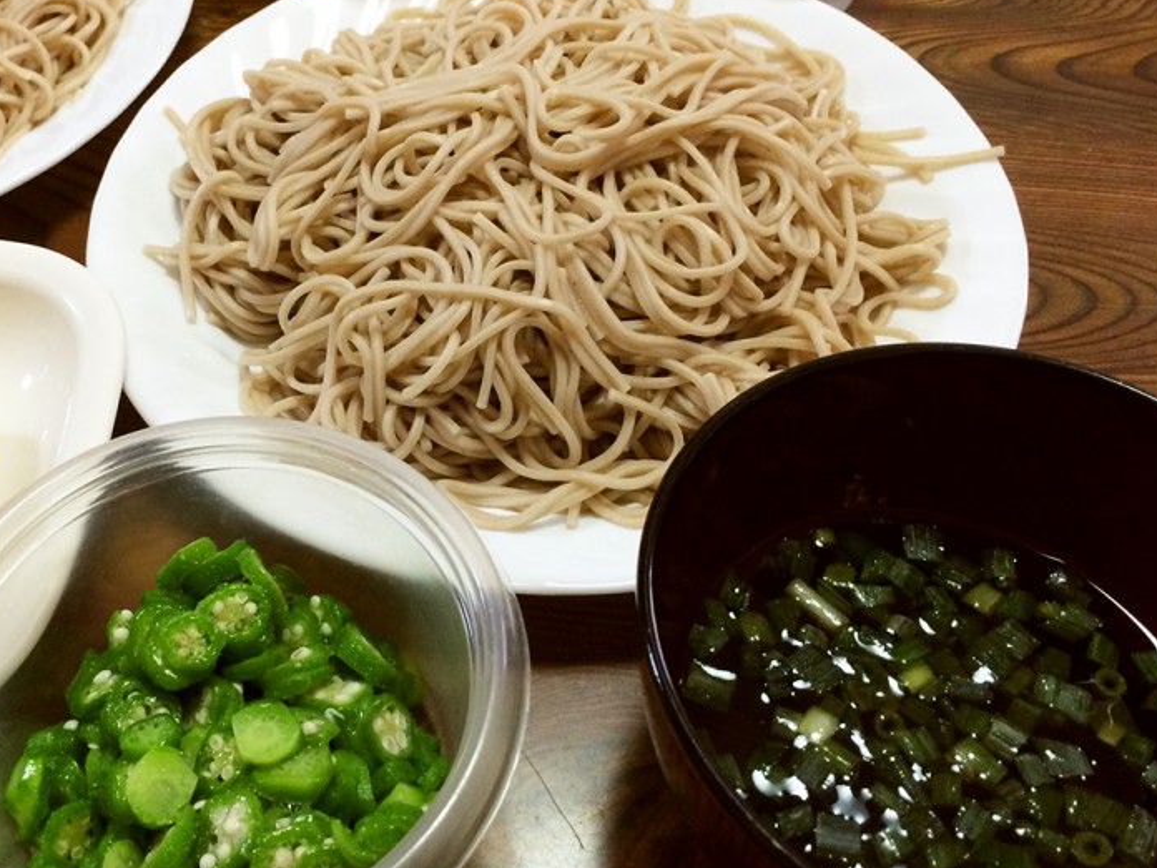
straight-line distance the surface at (471, 187) to the surface at (95, 601) - 15 cm
the buckwheat soba noodle near (542, 231) minus the surface at (95, 601) depth - 5 cm
the clear plastic container near (100, 572) depth estimate - 31 cm
camera range to the pickled green vegetable near (223, 755) - 28 cm
the surface at (778, 511) vs the surface at (471, 187) nearer camera - the surface at (778, 511)
